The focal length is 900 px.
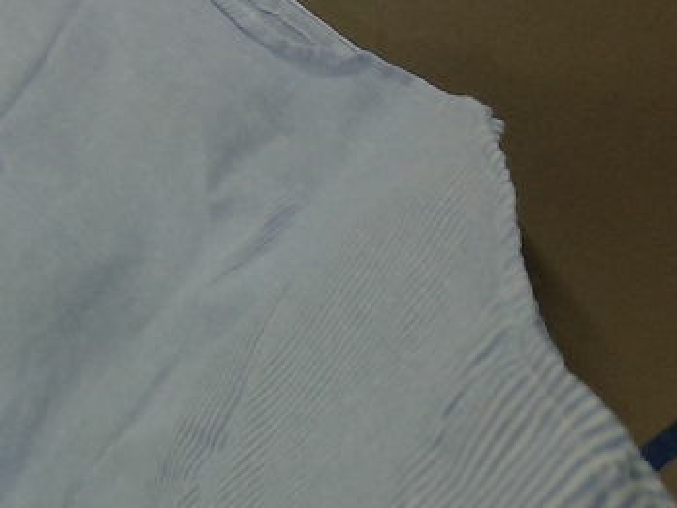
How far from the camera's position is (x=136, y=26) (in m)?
0.385

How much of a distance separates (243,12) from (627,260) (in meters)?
0.182

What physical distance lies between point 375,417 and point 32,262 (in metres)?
0.184

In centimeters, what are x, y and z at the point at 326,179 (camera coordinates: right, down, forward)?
(-0.5, -2.9, 35.4)

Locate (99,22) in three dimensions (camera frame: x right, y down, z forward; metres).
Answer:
(-0.105, -0.103, 0.389)

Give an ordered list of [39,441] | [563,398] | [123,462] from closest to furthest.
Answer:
[563,398]
[123,462]
[39,441]

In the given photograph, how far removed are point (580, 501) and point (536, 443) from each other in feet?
0.070

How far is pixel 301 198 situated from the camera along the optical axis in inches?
13.99

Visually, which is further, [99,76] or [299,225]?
[99,76]

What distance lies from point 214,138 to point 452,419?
0.570ft

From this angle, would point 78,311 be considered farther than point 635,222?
Yes

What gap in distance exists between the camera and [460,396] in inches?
9.78

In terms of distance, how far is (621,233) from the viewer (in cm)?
35.0

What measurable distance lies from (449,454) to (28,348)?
0.214 meters

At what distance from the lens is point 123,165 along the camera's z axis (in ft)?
1.229

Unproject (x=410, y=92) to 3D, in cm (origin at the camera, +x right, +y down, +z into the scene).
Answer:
(2.8, -6.3, 35.7)

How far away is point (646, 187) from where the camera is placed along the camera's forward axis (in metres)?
0.349

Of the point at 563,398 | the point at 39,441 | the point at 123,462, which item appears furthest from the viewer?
the point at 39,441

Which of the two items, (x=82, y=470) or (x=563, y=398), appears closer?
(x=563, y=398)

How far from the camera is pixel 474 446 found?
230 mm

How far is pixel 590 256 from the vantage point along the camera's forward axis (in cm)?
35.1

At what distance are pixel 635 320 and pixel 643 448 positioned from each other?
47mm

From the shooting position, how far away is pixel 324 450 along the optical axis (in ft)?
0.910
